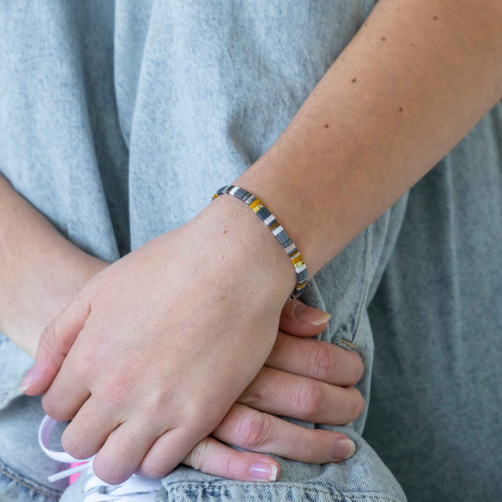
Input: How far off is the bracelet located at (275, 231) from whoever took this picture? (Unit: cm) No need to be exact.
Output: 31 cm
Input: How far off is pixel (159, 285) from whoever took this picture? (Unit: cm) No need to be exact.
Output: 31 cm
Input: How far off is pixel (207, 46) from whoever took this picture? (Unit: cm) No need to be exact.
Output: 34 cm
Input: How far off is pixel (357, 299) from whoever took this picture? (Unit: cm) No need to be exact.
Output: 37 cm
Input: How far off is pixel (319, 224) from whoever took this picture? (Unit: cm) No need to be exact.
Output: 32 cm
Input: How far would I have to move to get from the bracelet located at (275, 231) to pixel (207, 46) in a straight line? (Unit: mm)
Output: 101 mm
